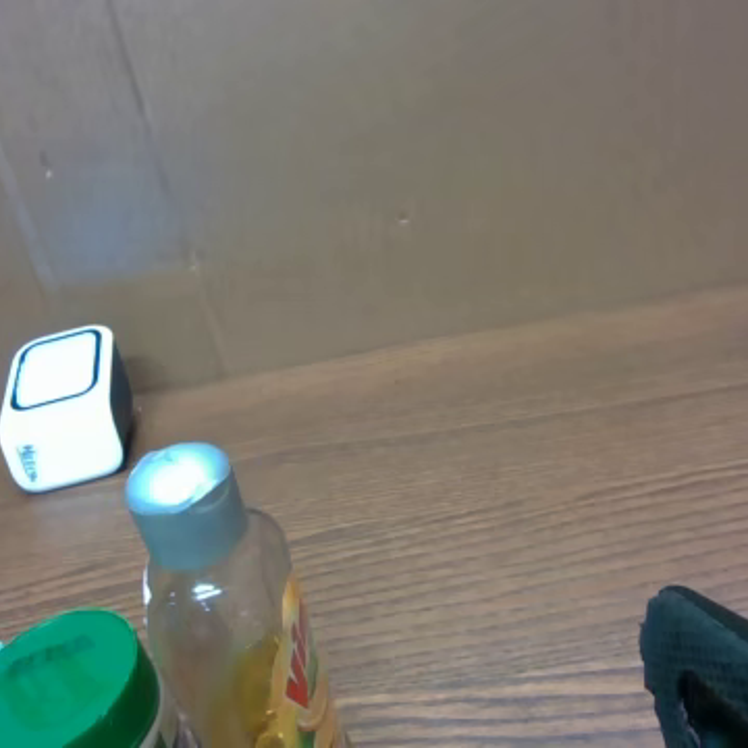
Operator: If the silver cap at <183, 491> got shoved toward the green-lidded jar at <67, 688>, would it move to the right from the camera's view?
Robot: No.
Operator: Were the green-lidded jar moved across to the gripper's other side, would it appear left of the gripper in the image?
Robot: No.
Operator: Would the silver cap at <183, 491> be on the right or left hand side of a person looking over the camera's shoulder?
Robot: Left.
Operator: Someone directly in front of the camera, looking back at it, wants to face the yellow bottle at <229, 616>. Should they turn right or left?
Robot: Right.
